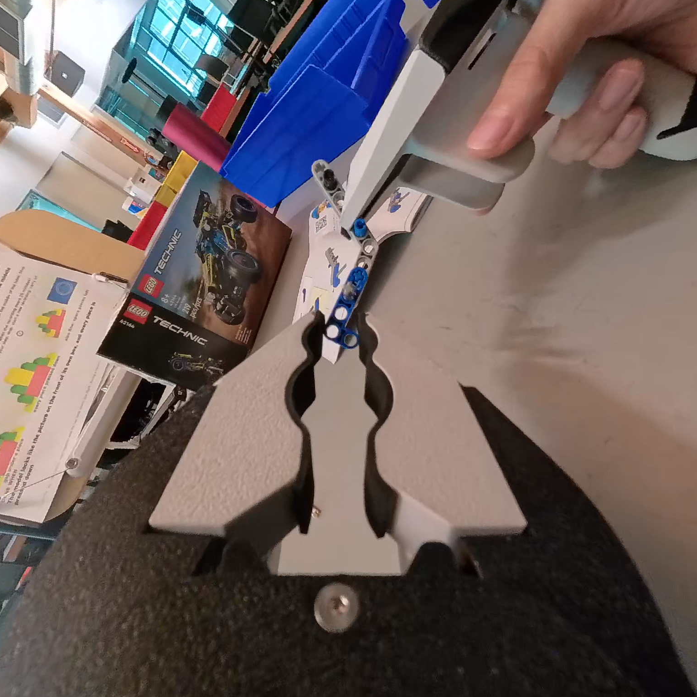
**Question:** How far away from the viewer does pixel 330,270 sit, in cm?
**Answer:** 32.8

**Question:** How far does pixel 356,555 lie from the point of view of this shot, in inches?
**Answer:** 7.9

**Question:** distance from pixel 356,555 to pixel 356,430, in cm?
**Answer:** 7.5

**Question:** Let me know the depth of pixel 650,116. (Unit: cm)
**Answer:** 15.5

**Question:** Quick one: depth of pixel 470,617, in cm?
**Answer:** 4.9

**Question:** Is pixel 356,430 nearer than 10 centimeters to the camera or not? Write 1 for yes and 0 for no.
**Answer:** 0

